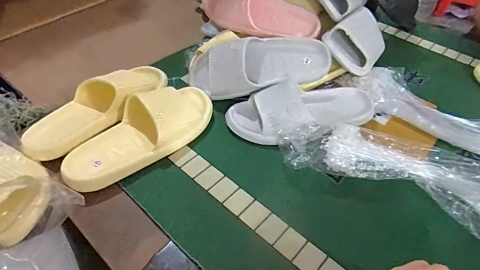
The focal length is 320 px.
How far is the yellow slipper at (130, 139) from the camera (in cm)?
51.4
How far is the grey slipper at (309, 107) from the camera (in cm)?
57.0
